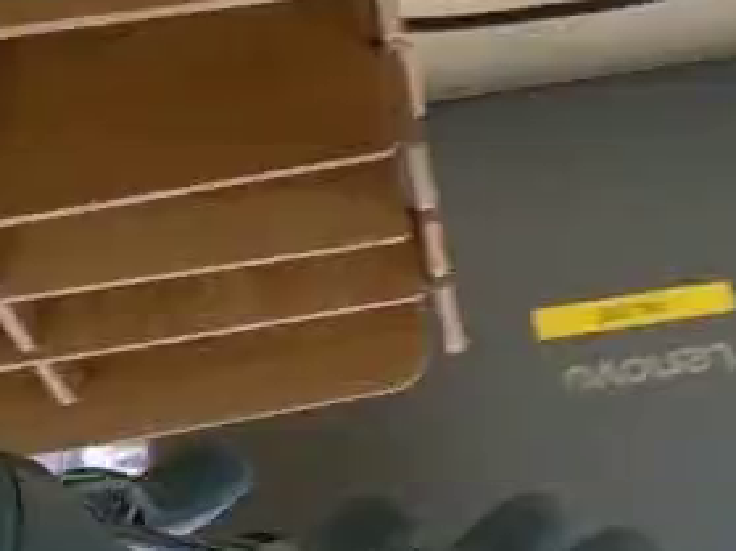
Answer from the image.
Q: distance camera the surface at column 404, row 359
(Unit: cm) Leave out the unit.
A: 29.6
Q: What distance separates the surface at column 149, row 386 from the surface at column 122, row 267? (Unit: cm) Leave out the unit.
A: 5.1
Q: Measure the straight-line distance from the surface at column 325, row 373 to the surface at column 404, row 359. (Unit: cm) Leave out the unit.
A: 2.1
Q: Estimate the camera's range to the surface at column 333, row 296. (Unit: cm) Leave out the unit.
A: 27.7
Q: From the camera, how far is the surface at column 149, row 386? (Unit: cm) Leave out the unit.
A: 30.2
Q: Camera distance of the surface at column 325, row 373? (Unit: cm) Leave out the unit.
A: 29.8
Q: Guess how far the surface at column 122, row 267 is from the lens. (Unit: cm) Leave out the unit.
A: 26.1
